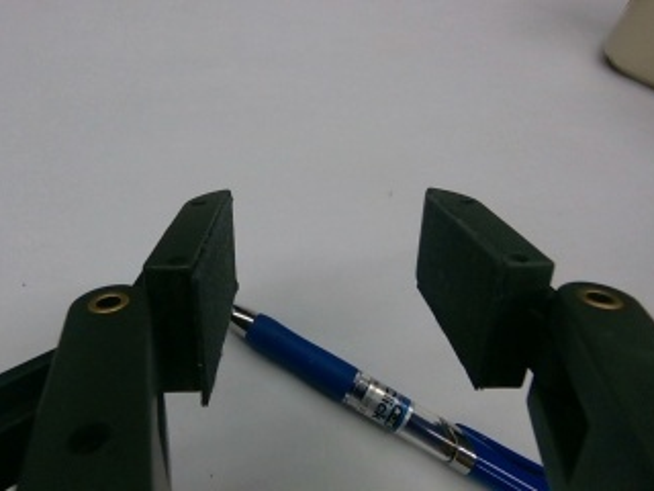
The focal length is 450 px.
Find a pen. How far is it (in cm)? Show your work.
Pixel: (456, 444)
Endpoints: (377, 422), (393, 391)
Span in the image = sqrt((393 - 377)**2 + (422 - 391)**2) = 35 px
Physical span ~ 1.1 cm
Depth = focal length * physical span / span in the image = 450 * 1.1 / 35 = 14.1 cm
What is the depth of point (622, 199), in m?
0.23
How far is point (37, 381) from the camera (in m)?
0.07
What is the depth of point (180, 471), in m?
0.13
